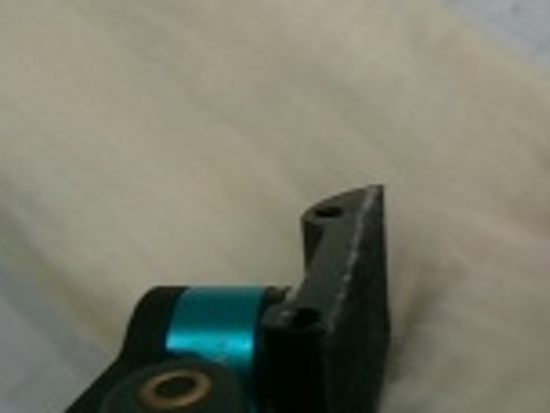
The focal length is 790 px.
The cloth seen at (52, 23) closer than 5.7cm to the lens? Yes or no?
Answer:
no
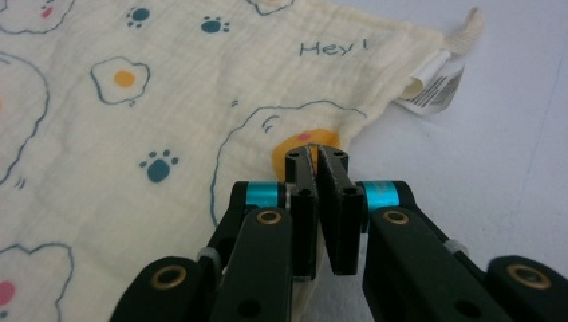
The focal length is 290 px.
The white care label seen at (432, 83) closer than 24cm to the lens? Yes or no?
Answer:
yes
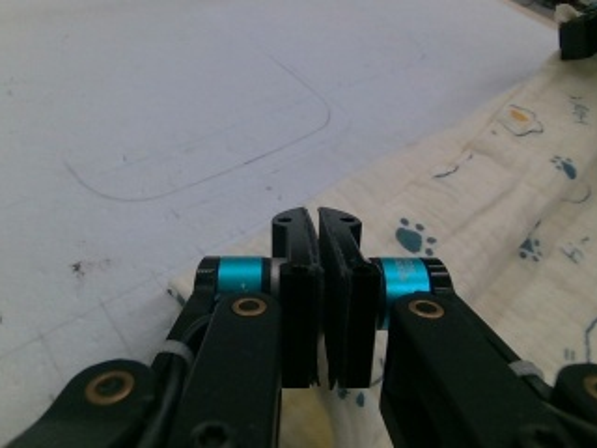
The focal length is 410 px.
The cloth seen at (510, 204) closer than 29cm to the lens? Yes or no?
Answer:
yes
